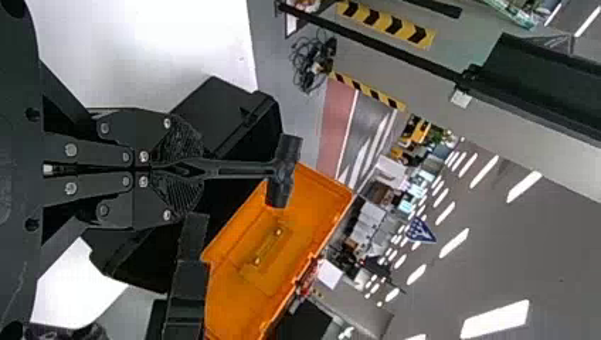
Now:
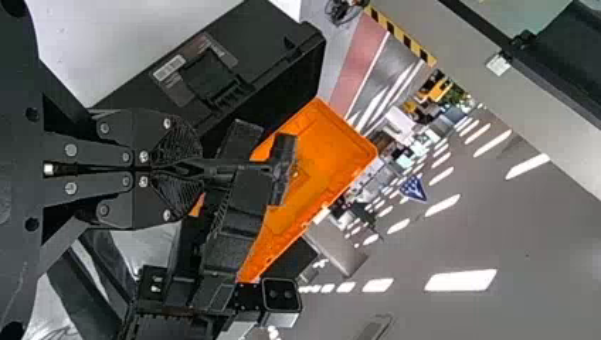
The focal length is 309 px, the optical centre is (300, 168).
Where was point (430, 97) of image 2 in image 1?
[413, 139]
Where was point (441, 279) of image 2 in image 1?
[474, 323]
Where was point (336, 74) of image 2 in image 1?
[317, 137]
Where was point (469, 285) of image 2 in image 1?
[506, 322]
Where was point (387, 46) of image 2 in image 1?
[359, 102]
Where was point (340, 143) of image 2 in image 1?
[318, 194]
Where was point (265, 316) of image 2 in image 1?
out of view
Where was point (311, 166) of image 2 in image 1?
[294, 223]
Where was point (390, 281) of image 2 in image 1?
[423, 336]
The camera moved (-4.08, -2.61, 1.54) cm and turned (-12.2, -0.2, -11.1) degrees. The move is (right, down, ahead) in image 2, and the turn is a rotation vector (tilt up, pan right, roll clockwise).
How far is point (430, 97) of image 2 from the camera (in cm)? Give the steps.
In image 1: (413, 139)
Lens distortion: small
Without the rotation = (413, 139) rotated by (12.2, 0.2, 11.1) degrees = (428, 94)
Shift in y = 94 - 97 = -3 px, too small to triangulate
Depth by eye ≈ 906.9 cm
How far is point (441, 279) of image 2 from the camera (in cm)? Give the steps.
In image 1: (474, 323)
Lens distortion: small
Without the rotation = (474, 323) rotated by (12.2, 0.2, 11.1) degrees = (436, 275)
Shift in x = 436 - 441 = -5 px, too small to triangulate
Depth by eye ≈ 380.1 cm
